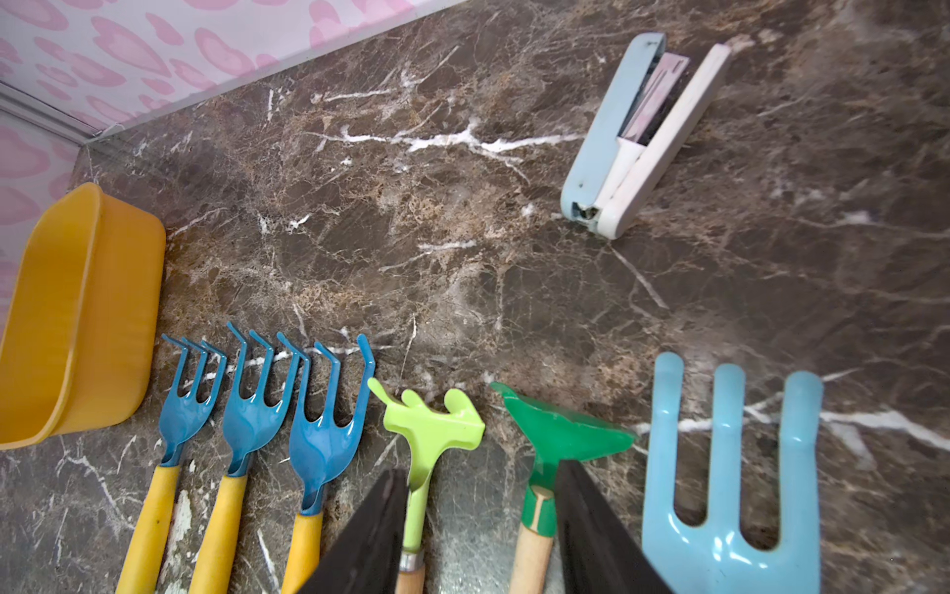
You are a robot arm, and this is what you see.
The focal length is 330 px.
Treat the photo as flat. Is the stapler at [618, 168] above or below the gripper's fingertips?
The stapler at [618, 168] appears above the gripper's fingertips in the photo.
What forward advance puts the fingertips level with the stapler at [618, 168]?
It's 5.0 inches.
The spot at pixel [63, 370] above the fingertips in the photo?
Yes.
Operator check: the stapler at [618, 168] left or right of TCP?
My answer: right.
